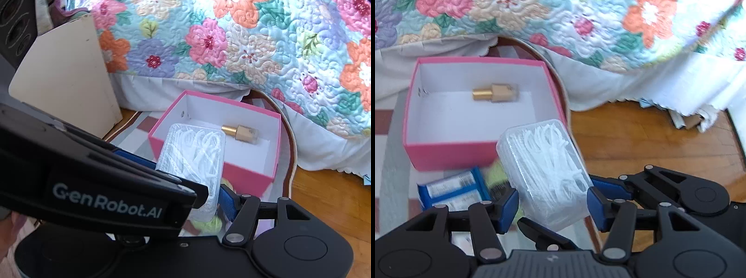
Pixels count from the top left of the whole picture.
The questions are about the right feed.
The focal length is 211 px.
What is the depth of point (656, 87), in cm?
61.7
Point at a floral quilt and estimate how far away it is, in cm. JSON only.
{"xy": [521, 12], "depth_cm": 34.3}
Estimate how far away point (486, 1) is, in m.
0.314
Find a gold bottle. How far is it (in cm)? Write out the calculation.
Position in the image: (496, 93)
Endpoints: (471, 93), (516, 93)
Size in the image = 516 - 471 = 45 px
Physical size ≈ 10.3 cm
Depth = focal length · physical size / size in the image = 211 · 10.3 / 45 = 48.3 cm
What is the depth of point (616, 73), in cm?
46.8
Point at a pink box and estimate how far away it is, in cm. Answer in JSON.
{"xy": [442, 150], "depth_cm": 29.4}
